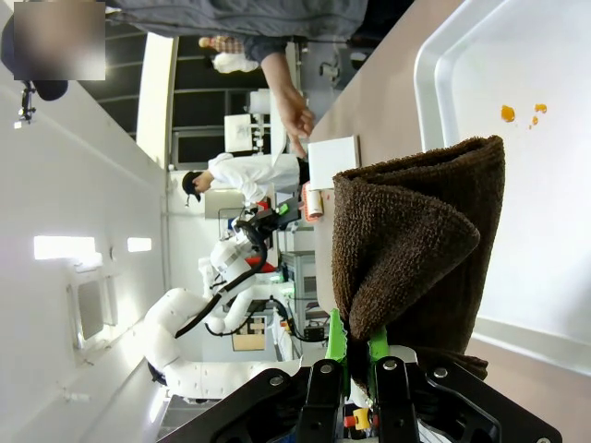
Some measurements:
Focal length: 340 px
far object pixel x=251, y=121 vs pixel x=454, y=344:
pixel x=251, y=121
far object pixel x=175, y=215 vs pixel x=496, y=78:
pixel x=175, y=215
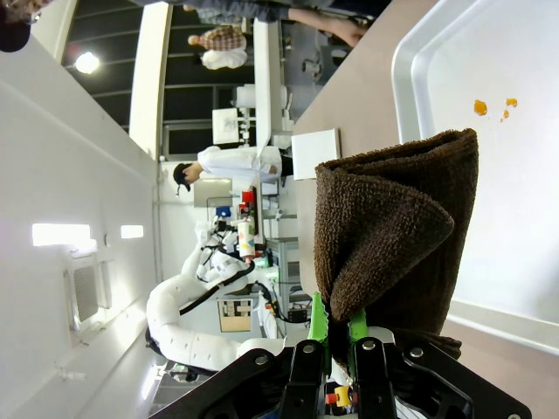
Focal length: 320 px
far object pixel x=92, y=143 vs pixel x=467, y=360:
pixel x=92, y=143
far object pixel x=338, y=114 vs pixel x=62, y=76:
pixel x=62, y=76
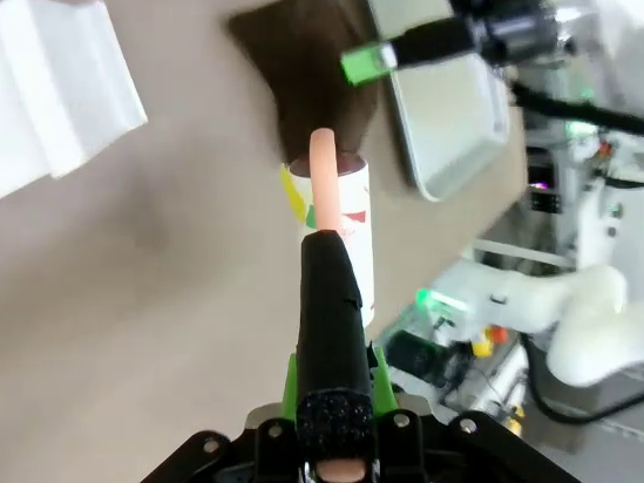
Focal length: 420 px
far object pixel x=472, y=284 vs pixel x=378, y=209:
pixel x=472, y=284
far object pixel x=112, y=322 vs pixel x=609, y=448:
pixel x=609, y=448
